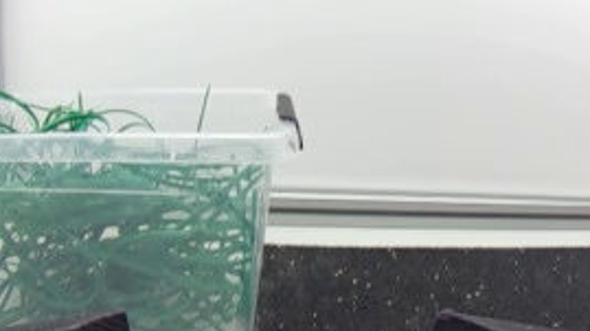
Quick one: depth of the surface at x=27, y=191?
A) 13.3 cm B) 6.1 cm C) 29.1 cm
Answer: C
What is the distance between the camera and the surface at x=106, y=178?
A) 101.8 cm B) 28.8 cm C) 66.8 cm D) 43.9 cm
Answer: B
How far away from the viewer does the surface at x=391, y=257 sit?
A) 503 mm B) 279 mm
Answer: A
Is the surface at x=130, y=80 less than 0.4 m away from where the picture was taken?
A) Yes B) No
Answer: B
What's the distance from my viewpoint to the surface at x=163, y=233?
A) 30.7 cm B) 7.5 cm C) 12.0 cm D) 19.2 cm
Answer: A
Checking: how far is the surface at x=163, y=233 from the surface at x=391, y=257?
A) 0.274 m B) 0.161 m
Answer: A
